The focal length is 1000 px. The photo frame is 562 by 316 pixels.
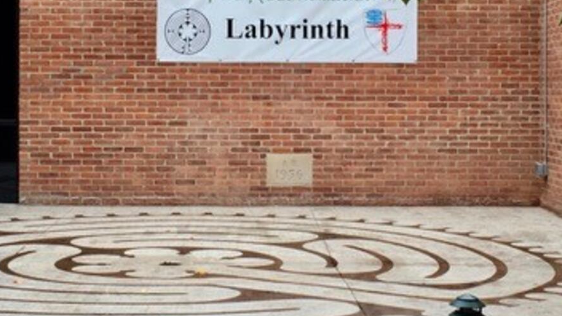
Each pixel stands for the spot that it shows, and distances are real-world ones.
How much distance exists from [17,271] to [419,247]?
11.8 ft

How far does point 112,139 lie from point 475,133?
446 cm

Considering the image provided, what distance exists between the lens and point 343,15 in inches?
482

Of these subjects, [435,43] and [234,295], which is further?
[435,43]

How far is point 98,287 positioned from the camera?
714 cm

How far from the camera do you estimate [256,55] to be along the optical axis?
1226cm

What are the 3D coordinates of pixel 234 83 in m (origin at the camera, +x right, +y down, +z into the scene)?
(-0.56, -0.90, 12.27)

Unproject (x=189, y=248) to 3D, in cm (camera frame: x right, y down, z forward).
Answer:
(-82, 81, 897)

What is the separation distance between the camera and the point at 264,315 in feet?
20.5

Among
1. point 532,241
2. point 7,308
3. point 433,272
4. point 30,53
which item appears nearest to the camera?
point 7,308

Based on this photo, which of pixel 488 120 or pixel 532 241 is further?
pixel 488 120

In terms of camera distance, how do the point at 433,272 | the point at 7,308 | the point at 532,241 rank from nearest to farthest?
the point at 7,308 → the point at 433,272 → the point at 532,241

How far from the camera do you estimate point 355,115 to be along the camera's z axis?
40.5 ft

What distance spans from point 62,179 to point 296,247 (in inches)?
168

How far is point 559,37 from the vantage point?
11.6 meters

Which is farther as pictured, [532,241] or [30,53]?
[30,53]

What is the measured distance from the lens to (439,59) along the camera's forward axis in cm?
1237

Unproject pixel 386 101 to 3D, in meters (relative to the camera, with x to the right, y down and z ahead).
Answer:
(1.29, -0.70, 12.36)

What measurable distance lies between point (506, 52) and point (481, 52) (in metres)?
0.31

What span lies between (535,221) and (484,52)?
8.02 ft

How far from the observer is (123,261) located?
8263mm

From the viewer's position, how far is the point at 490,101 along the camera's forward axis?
1238 cm

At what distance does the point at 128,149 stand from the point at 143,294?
552cm
